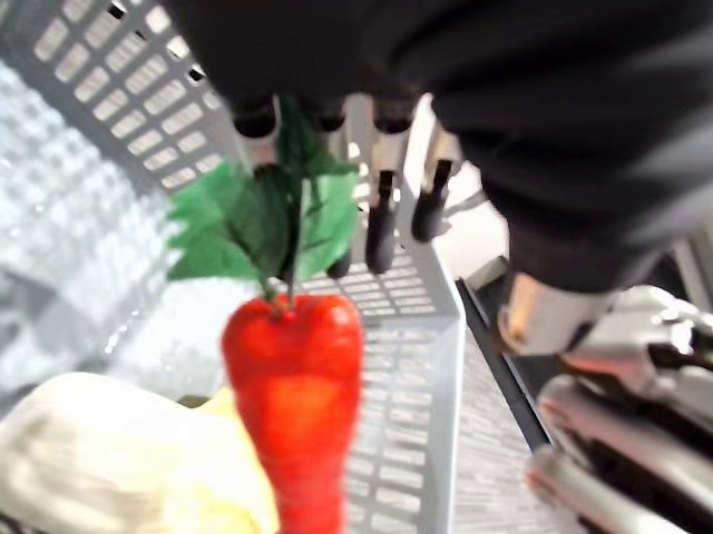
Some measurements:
point <264, 374> depth estimate - 0.09 m.
the orange-red carrot near <295, 413> vs point <648, 253> closest - Point <648, 253>.
point <430, 328> / the orange-red carrot near <295, 413> distance - 0.25 m.
